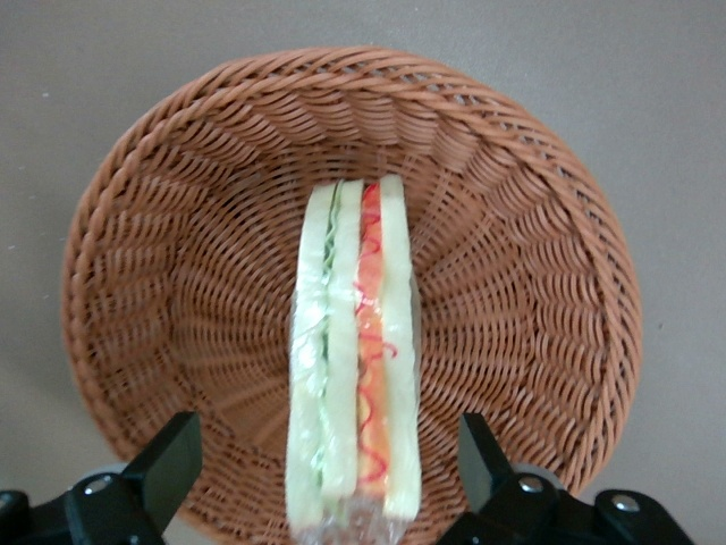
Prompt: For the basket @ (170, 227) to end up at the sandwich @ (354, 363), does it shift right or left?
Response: right

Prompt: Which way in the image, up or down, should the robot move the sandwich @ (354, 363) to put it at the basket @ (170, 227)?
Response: up

